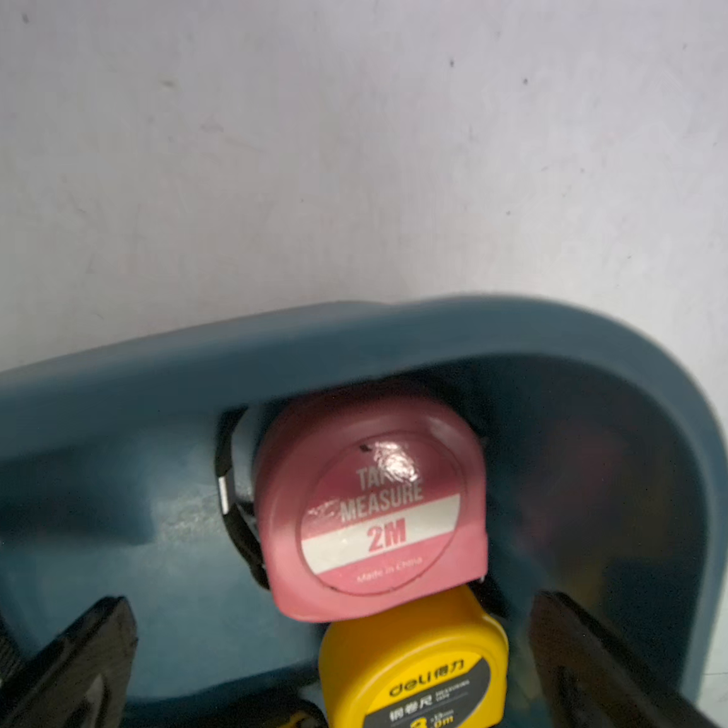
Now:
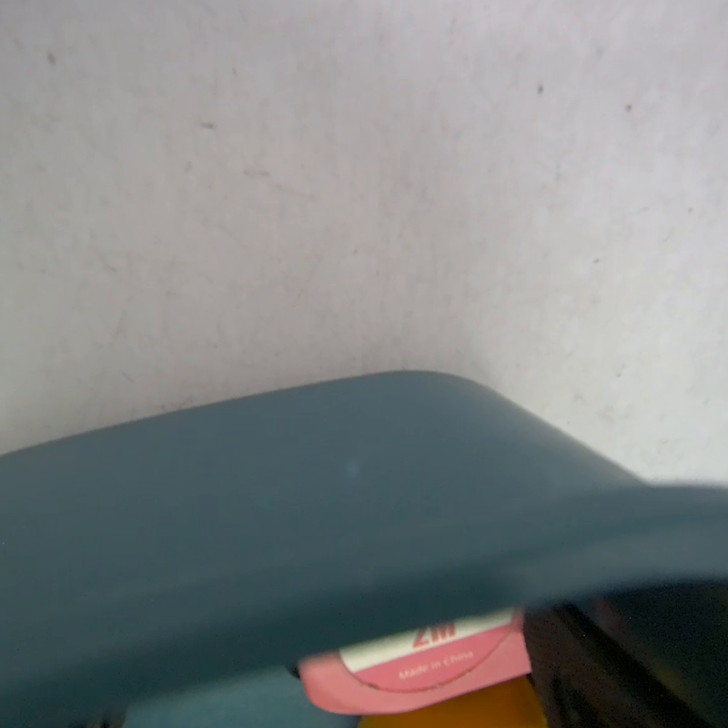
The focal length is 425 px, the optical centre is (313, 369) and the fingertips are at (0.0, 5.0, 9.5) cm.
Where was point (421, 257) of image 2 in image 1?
[359, 206]
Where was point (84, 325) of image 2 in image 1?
[56, 265]
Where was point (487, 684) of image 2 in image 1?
[436, 591]
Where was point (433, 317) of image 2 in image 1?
[371, 261]
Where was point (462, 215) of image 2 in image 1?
[392, 170]
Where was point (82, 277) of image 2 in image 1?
[55, 220]
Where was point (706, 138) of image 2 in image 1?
[590, 109]
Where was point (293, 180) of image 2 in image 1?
[244, 135]
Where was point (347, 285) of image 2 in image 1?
[295, 231]
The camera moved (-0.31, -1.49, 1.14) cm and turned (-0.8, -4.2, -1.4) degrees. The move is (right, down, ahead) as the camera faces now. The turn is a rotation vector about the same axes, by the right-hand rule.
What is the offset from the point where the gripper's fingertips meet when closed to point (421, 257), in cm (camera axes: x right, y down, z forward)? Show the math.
In image 1: (359, 206)
Lens distortion: small, but non-square pixels can throw off triangulation
Depth ≈ 8.4 cm
Right of the camera = (x - centre x) · depth / focal length = (421 - 313) · 8.4 / 425 = 2.1 cm
Down from the camera = (y - centre y) · depth / focal length = (257 - 369) · 8.4 / 425 = -2.2 cm
Offset = (right, down, depth) - fingertips = (2.1, -2.2, 8.4) - (0.0, 5.0, 9.5) = (2.1, -7.2, -1.1) cm
Between the fingers? no
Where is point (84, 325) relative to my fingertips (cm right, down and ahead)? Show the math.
In image 1: (56, 265)
Lens distortion: small
Corrected for the turn = (56, 265) rotated by (0.8, 4.2, 1.4) degrees = (99, 257)
Parallax in y = 257 - 325 = -68 px
Pixels from centre = 257 - 369 = -112 px
Depth = (focal length · move down - pixels from centre · move ahead) / parallax = (425 · (-1.49) - (-112) · 1.14) / (-68) = (-633.25 - (-127.68)) / (-68) = -505.57 / (-68) = 7.4 cm
Right of the camera = (x - centre x) · depth / focal length = (84 - 313) · 7.4 / 425 = -4.0 cm
Down from the camera = (y - centre y) · depth / focal length = (325 - 369) · 7.4 / 425 = -0.8 cm
Offset = (right, down, depth) - fingertips = (-4.0, -0.8, 7.4) - (0.0, 5.0, 9.5) = (-4.0, -5.8, -2.1) cm
Between the fingers? no
